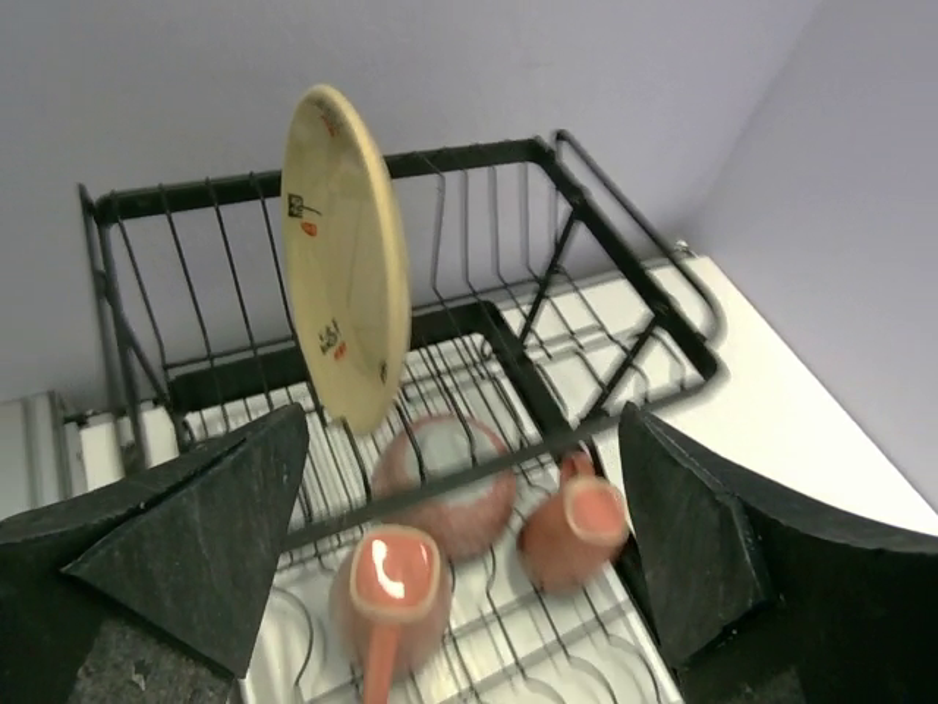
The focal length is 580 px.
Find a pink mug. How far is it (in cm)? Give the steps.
Position in the image: (392, 587)
Edge pixels: (339, 630), (450, 589)
Apparent size = √((450 - 339)² + (630 - 589)²) = 118 px
Real size ≈ 6.8 cm
Depth = focal length · real size / apparent size = 580 · 6.8 / 118 = 33.4 cm
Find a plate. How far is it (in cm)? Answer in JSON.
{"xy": [343, 231], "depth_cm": 28.3}
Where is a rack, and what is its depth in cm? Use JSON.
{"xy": [506, 223], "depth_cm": 54.9}
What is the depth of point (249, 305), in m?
0.505
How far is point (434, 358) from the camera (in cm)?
54.9
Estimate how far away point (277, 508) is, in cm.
13.0
